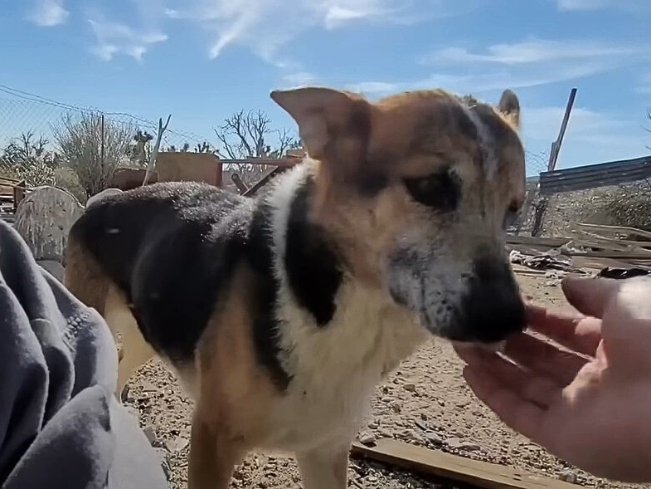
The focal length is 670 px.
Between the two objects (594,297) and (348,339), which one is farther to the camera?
(348,339)

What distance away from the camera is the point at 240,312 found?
7.26 feet

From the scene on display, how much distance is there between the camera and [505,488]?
2576mm

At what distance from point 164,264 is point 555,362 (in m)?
1.67

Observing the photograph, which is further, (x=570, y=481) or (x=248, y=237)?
(x=570, y=481)

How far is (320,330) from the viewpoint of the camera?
209cm

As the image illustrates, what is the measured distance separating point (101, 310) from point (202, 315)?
102 cm

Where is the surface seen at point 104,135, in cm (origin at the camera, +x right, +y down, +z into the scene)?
(-359, -176, 1095)

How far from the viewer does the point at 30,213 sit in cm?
475

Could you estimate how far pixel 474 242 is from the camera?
174 cm

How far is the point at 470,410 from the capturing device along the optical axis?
137 inches

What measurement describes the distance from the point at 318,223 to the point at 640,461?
1149mm

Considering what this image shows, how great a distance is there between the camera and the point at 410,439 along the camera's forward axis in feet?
10.2

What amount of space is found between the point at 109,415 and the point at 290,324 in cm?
135

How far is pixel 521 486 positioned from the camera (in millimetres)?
2551

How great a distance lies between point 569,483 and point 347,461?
0.96 m

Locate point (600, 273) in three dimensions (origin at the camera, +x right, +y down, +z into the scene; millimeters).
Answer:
(2785, 293, 6684)

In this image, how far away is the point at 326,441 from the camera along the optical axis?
2216mm

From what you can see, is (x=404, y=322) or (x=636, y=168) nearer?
(x=404, y=322)

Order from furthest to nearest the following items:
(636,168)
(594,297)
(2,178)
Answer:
(636,168), (2,178), (594,297)

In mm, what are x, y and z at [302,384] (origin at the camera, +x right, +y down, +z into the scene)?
(-73, 441, 2106)

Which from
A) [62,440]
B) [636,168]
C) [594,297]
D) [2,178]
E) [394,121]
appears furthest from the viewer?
[636,168]

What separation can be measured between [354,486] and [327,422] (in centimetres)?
76
